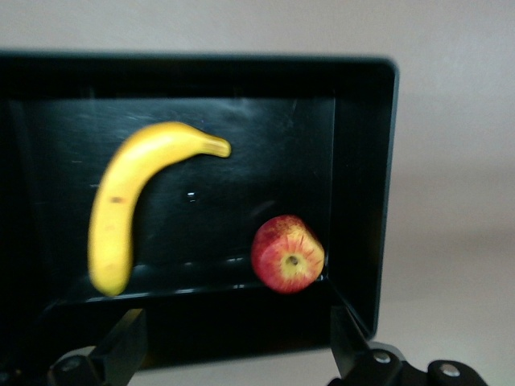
Operator: Tell me how wide the red-and-yellow speckled apple @ (286, 253) is.
Robot: ~64 mm.
